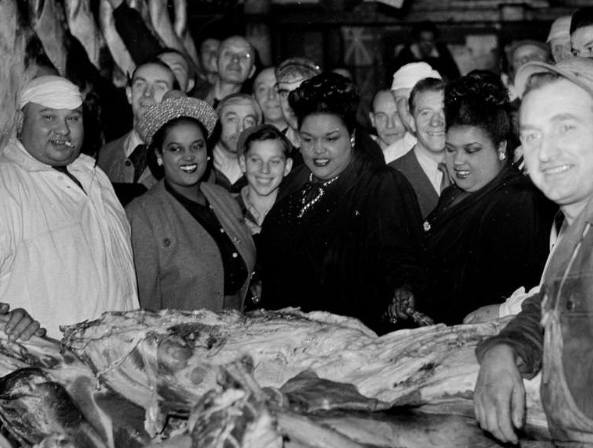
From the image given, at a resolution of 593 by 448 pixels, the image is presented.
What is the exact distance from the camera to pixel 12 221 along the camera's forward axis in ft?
13.1

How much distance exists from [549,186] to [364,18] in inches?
347

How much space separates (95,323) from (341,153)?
173cm

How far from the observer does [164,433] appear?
9.55 ft

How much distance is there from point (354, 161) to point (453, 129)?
1.68 feet

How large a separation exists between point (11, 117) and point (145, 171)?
2.53 feet

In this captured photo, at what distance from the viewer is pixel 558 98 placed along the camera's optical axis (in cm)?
234

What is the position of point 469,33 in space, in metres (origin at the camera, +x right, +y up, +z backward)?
(2.01, 2.22, -12.15)

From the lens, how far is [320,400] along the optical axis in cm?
256

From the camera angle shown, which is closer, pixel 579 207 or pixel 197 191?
pixel 579 207

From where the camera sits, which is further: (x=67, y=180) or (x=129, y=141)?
(x=129, y=141)

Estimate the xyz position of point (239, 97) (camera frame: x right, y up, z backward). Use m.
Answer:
(-0.34, 0.75, -6.13)

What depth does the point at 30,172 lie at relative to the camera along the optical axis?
13.6 feet

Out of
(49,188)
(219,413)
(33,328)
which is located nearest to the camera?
(219,413)

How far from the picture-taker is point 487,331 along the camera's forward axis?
9.35 feet

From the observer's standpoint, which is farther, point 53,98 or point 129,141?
point 129,141

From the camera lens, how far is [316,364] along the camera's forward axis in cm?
286

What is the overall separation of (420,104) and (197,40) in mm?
6439

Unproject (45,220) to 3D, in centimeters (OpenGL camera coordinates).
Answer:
(-98, 1, -407)

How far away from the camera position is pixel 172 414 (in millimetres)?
2969

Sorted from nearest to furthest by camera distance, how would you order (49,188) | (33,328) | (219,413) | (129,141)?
(219,413) < (33,328) < (49,188) < (129,141)

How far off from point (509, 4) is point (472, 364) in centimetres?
995

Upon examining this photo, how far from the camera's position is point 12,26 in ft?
19.1
